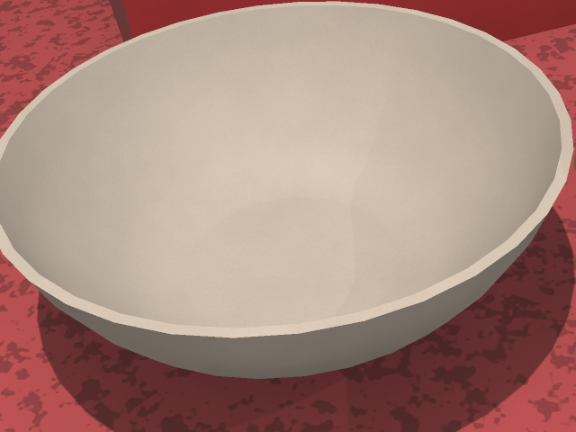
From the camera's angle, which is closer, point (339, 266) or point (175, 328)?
point (175, 328)

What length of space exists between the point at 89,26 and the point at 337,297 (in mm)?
239

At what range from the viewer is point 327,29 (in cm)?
33.2

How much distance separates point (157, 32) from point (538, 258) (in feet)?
0.490

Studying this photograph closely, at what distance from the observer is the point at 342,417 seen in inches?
10.01

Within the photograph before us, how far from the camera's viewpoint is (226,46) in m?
0.335

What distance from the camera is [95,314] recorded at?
0.216 meters

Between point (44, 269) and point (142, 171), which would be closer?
point (44, 269)

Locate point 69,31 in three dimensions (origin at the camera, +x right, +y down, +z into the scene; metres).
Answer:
(-0.107, -0.090, 0.459)

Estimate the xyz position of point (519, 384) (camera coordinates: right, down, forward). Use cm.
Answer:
(6.3, 4.6, 25.7)

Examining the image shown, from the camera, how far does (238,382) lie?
268 millimetres

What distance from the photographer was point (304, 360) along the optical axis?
0.715ft

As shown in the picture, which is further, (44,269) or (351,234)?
(351,234)

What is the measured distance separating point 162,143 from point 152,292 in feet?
0.198

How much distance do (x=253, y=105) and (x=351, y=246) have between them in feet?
0.226

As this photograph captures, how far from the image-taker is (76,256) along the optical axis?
0.281 metres

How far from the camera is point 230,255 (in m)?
0.306
